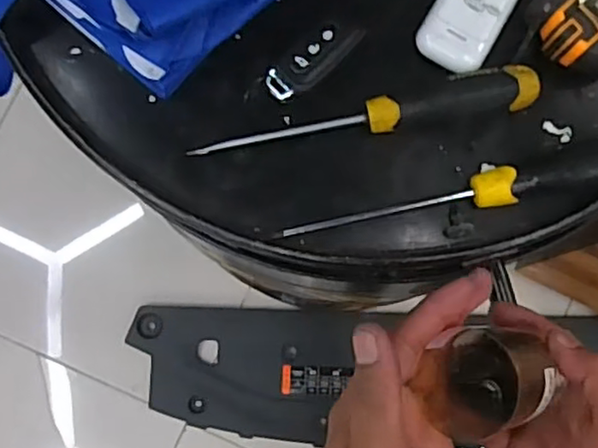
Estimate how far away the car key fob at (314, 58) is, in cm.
43.5
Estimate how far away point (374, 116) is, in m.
0.419
